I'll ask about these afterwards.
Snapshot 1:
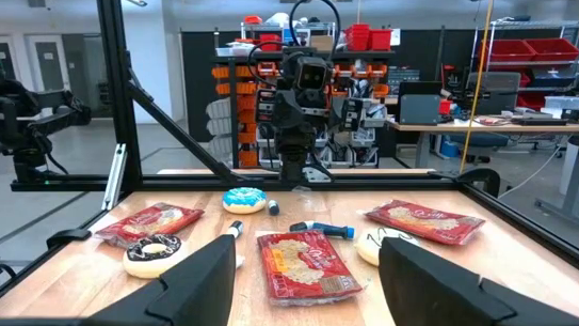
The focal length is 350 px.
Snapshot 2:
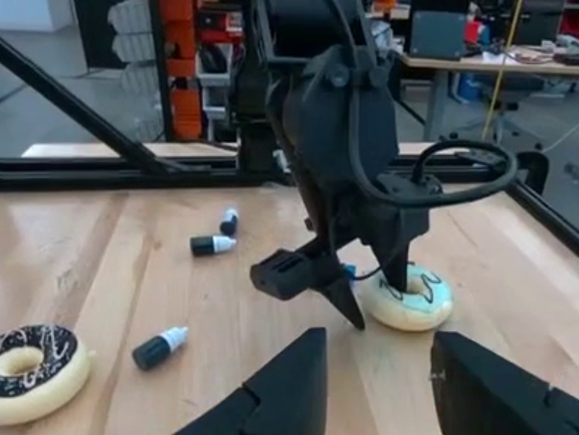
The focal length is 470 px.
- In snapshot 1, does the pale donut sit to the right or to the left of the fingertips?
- left
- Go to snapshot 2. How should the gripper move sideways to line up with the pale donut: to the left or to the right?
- right
